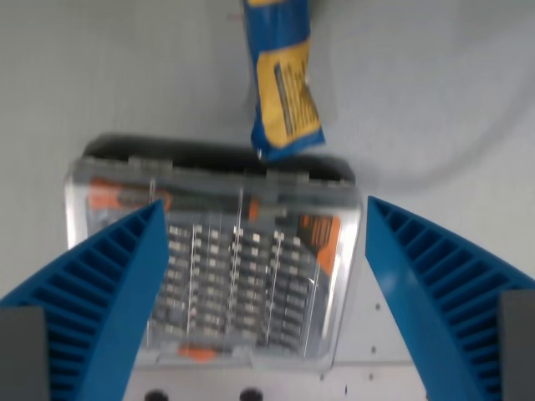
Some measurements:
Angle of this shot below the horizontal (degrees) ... 67 degrees
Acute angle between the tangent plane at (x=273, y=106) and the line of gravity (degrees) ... 76 degrees
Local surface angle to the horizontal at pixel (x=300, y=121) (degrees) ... 25 degrees
